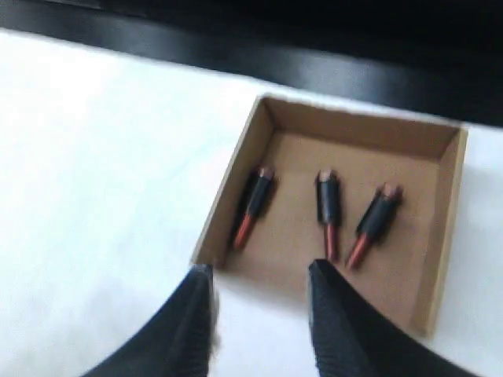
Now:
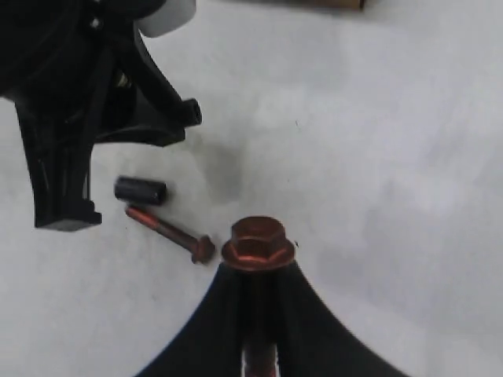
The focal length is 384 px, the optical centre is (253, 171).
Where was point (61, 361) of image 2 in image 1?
out of view
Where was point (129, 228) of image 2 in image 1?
out of view
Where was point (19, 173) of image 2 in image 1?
out of view
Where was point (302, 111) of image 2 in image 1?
out of view
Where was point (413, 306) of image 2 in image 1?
out of view
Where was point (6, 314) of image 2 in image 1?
out of view
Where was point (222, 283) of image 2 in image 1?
on the gripper
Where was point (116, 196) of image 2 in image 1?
out of view
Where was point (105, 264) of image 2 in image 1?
out of view
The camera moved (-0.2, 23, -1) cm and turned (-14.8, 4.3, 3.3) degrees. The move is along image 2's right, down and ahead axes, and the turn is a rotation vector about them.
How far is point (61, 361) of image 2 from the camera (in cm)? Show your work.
Same point in image 1: out of view, so can't triangulate
Depth by eye ≈ 27.2 cm
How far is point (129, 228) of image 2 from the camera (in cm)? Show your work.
Same point in image 1: out of view, so can't triangulate
Depth by eye ≈ 29.0 cm
